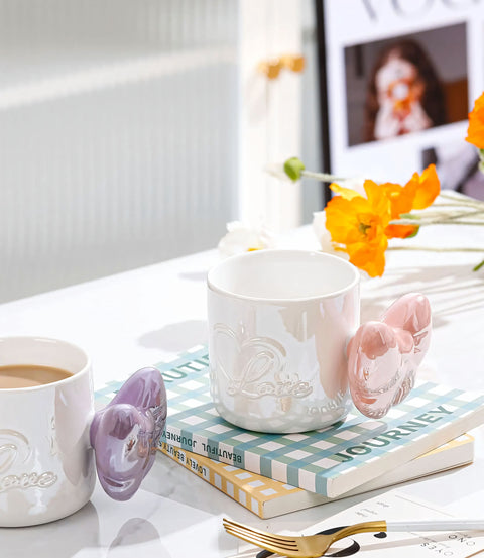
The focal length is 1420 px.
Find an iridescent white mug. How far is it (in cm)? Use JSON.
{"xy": [305, 342], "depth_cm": 76.2}
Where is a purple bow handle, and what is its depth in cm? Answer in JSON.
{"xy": [129, 433], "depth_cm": 72.1}
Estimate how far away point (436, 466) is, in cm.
78.2
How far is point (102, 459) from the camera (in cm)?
72.2
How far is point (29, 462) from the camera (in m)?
0.707
